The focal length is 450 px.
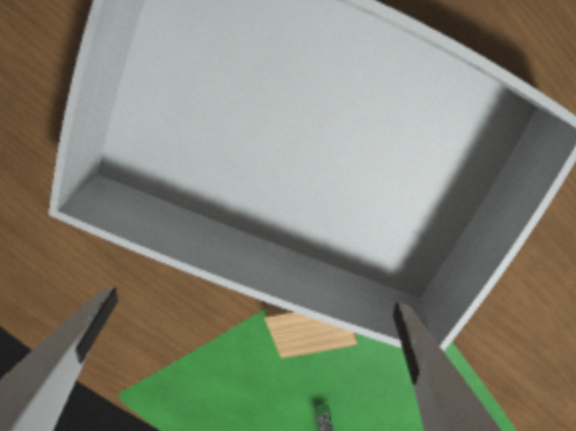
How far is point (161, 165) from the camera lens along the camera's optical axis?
1.113ft

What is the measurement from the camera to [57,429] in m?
2.090

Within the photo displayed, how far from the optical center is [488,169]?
32.3 centimetres

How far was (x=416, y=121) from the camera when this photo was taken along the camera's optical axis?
31.1 centimetres

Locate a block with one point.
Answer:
[304, 333]

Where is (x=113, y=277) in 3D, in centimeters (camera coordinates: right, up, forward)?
(-16.3, -5.7, 39.5)

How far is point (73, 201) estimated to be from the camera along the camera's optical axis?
0.301m

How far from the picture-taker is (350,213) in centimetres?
34.8

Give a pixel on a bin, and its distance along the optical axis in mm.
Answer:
[300,139], 324 mm

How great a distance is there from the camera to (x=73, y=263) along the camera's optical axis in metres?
0.392

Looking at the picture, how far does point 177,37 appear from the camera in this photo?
0.295 metres
